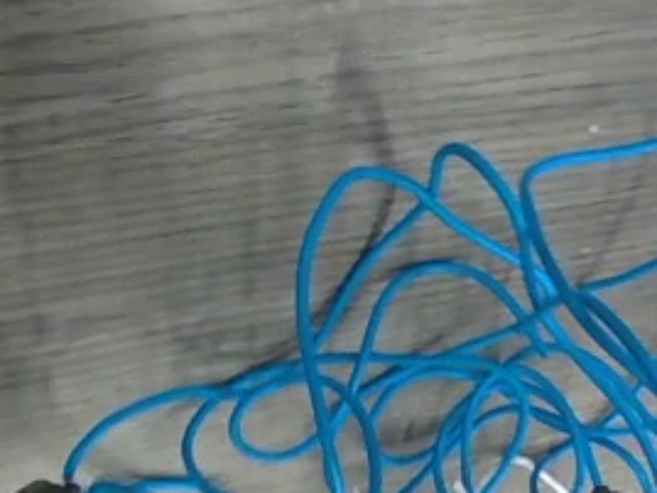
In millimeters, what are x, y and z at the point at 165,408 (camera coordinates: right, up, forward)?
(-28, -28, 165)

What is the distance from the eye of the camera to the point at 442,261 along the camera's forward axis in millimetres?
173

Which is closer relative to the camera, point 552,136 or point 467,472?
point 552,136

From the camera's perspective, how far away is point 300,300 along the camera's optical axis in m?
0.16

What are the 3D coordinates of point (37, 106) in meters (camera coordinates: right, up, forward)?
(-0.038, 0.018, 0.132)

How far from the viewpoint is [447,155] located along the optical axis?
0.16m

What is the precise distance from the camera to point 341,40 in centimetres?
14.5

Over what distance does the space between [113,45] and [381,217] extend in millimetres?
53

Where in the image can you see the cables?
(476,405)

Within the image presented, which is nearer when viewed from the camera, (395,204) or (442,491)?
(395,204)

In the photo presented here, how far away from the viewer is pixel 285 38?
0.14 meters

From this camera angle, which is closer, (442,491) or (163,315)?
(163,315)

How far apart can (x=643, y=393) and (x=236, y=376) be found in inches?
3.97

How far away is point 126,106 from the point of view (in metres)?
0.14

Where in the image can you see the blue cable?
[403,381]

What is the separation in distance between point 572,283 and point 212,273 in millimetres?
75

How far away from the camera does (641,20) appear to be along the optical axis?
164 millimetres

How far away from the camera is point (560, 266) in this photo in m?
0.19

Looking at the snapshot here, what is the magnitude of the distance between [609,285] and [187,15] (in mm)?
103
